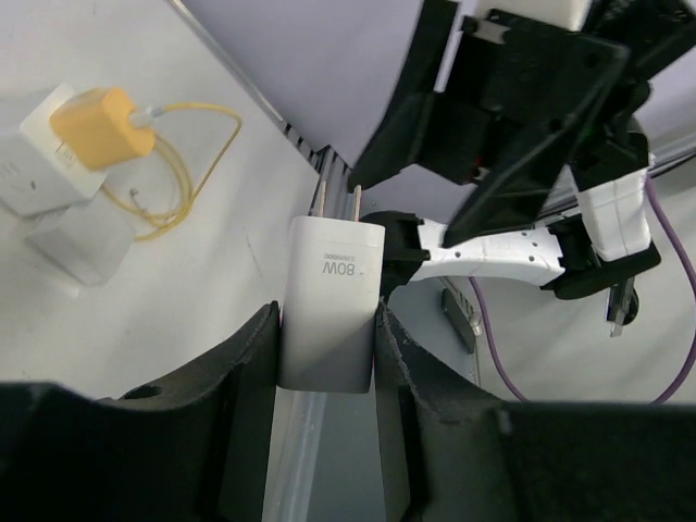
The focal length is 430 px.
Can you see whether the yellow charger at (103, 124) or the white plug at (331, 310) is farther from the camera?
The yellow charger.

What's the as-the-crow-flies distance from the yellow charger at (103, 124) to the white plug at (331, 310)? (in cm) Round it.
Roughly 22 cm.

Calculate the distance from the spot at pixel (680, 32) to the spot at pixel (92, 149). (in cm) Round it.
Roughly 37 cm.

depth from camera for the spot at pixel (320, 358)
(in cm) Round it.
Roughly 13 cm.

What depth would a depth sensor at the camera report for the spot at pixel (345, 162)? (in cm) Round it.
Roughly 77 cm.

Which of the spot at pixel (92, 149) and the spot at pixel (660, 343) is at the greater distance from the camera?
The spot at pixel (660, 343).

